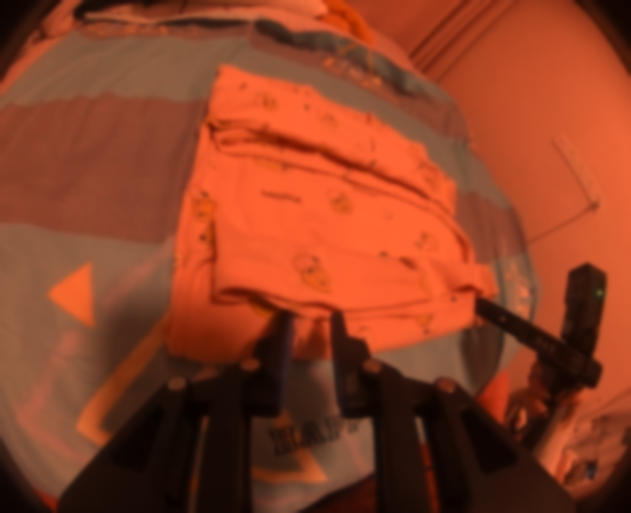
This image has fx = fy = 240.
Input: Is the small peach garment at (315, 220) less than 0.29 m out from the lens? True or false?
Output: true
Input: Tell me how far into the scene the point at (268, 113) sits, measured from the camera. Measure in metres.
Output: ~0.196 m
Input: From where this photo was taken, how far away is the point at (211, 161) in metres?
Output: ~0.159 m
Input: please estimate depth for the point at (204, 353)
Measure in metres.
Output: ~0.104 m
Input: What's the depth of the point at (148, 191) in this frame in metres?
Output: ~0.129 m
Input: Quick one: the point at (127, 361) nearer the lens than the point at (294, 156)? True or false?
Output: true
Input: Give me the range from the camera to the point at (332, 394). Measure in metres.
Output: ~0.126 m
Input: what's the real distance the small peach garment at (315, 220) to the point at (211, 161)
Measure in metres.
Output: ~0.092 m
